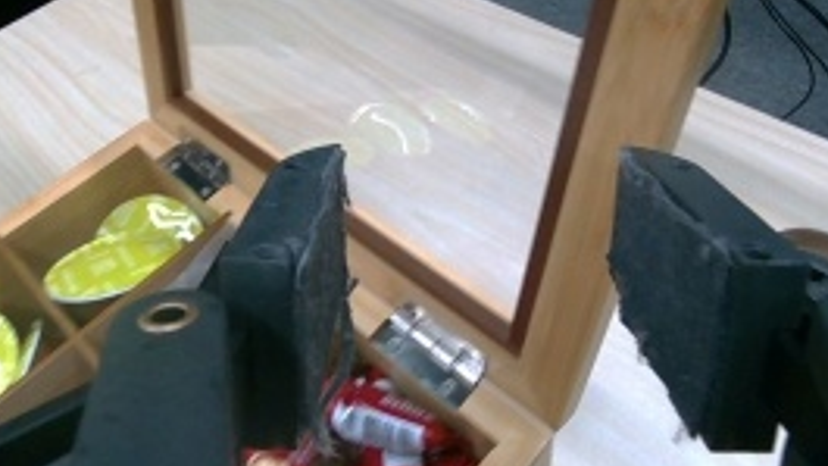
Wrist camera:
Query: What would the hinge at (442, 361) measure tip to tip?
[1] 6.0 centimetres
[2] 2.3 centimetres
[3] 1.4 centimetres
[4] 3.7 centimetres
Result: 4
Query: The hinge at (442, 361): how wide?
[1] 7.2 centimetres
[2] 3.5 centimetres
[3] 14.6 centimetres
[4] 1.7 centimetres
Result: 4
